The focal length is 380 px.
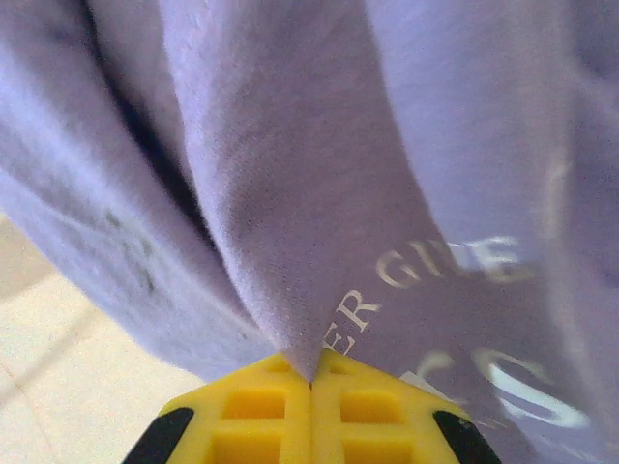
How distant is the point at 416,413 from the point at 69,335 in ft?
1.006

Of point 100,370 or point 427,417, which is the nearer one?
point 427,417

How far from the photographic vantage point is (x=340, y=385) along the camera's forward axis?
7.2cm

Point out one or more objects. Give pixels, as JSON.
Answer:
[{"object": "t-shirt", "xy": [291, 145]}]

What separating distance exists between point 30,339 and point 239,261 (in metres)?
0.304

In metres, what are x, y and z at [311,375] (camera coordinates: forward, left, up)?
(0.075, -0.001, -0.028)

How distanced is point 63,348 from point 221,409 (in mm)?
283

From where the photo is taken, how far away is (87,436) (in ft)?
0.806

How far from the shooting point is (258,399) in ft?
0.237

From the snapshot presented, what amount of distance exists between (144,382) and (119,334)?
46 mm

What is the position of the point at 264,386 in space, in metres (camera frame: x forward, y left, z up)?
(0.072, 0.008, -0.029)

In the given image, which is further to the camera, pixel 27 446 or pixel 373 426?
pixel 27 446

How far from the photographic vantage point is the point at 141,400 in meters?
0.252

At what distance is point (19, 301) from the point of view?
0.315 metres

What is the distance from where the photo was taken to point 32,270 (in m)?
0.331

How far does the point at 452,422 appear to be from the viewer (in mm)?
61

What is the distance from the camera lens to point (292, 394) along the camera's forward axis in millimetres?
69

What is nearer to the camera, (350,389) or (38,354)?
(350,389)
